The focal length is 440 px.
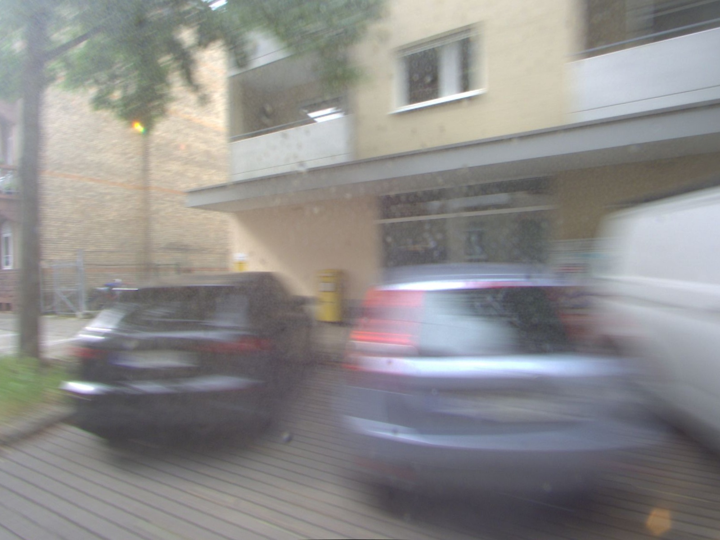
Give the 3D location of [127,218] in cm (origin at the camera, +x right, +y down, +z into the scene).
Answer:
(-1007, -215, 1898)

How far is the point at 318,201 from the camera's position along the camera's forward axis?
434 inches

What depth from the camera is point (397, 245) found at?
33.0ft

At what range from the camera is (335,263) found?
10.9m

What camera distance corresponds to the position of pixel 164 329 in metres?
3.40

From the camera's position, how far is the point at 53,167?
16.6 m

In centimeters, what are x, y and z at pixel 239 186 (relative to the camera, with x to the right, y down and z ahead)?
(-284, -189, 1040)

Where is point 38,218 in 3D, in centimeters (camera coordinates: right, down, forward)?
(-478, -73, 649)

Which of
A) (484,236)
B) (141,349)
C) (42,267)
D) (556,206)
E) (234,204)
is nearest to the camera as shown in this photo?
(141,349)

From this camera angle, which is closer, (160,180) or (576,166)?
(576,166)

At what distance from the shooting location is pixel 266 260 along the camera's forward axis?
472 inches

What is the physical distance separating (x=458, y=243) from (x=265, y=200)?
4.69 meters

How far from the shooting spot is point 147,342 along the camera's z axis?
3.30 meters

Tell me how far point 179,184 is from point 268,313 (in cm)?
1879

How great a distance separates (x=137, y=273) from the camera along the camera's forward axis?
19.3m

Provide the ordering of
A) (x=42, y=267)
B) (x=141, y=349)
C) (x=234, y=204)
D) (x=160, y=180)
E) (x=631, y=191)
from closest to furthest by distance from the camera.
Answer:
(x=141, y=349) < (x=42, y=267) < (x=631, y=191) < (x=234, y=204) < (x=160, y=180)

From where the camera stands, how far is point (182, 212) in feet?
68.9

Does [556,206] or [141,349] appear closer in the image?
[141,349]

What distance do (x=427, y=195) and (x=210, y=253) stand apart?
15278 mm

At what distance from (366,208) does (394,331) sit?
26.1 feet

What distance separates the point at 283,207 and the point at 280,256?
1.24 metres

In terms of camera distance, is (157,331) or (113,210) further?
(113,210)

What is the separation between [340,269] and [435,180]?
3.29 m
